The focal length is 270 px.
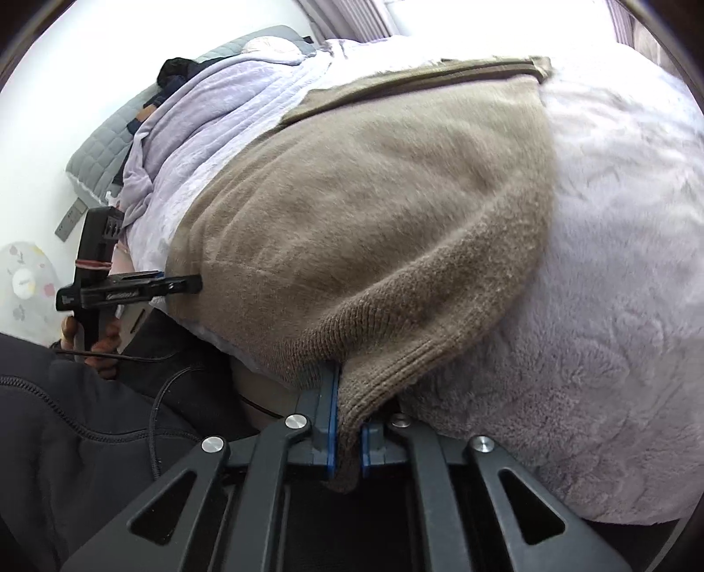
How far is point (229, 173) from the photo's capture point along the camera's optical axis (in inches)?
11.72

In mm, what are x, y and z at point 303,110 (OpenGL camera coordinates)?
(-68, 306, -356)

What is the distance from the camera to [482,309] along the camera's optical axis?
8.1 centimetres

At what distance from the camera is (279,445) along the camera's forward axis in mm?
63

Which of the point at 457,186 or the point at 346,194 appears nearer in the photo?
the point at 457,186

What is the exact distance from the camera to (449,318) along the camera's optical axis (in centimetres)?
8.5

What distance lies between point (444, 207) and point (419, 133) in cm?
7.3

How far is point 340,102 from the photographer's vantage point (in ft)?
1.007

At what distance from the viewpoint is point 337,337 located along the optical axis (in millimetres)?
104

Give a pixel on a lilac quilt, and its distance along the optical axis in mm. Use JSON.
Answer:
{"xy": [211, 101], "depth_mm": 672}

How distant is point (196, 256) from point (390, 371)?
0.754ft

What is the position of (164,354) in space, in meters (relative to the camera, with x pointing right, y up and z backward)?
(-0.209, -0.063, -0.259)

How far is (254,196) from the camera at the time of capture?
0.201m

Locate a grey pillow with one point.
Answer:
[101,145]

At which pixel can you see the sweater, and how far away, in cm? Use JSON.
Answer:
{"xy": [374, 198], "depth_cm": 12.4}

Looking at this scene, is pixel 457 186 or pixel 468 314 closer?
pixel 468 314

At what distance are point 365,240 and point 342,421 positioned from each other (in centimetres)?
7.3

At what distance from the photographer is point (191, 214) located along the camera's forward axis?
30.3 centimetres

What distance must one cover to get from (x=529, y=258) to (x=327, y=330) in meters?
0.084
